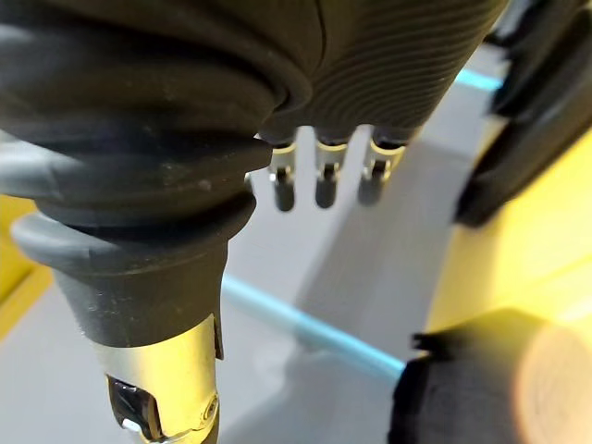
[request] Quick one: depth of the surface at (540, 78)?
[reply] 198 mm.
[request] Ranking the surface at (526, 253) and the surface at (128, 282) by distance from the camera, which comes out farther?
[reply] The surface at (526, 253).
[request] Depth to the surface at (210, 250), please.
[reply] 76 mm.
